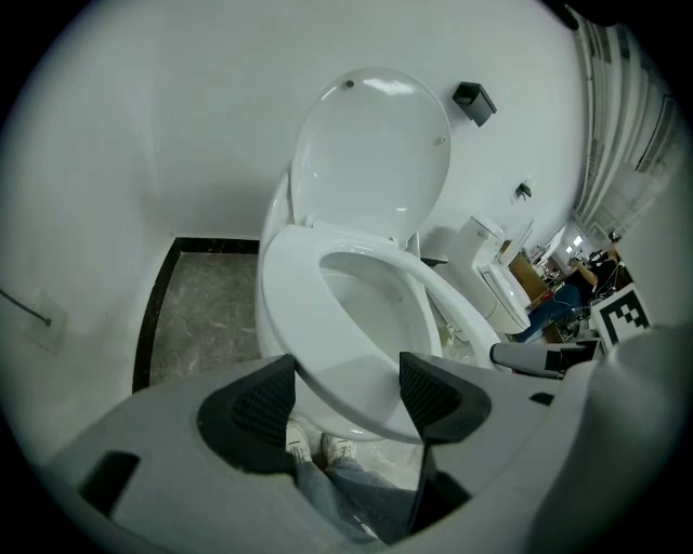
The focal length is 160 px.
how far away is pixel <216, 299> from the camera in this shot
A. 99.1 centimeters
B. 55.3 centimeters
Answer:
B
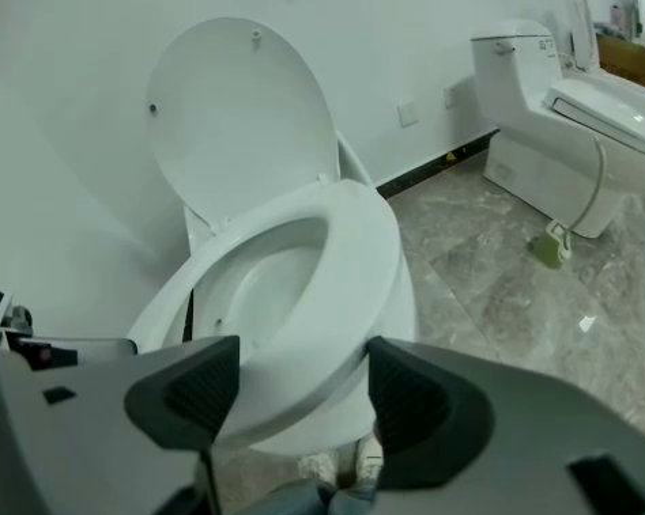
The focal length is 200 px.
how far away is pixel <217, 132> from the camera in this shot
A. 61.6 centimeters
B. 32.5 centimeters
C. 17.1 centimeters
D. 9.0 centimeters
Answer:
B
